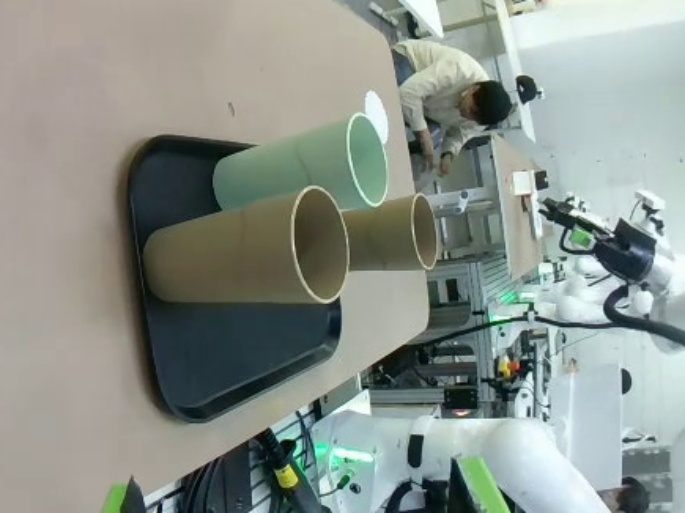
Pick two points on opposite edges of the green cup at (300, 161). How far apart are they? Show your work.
Physical size ≈ 16.6 cm
Edge pixels: (219, 161), (386, 161)
Size in pixels = 386 − 219 = 167 px
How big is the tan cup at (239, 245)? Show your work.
Physical size ≈ 16.7 cm
Edge pixels: (147, 245), (347, 245)
Size in pixels = 347 − 147 = 200 px
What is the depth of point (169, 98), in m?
0.528
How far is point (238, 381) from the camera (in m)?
0.575
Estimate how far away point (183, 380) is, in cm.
50.6
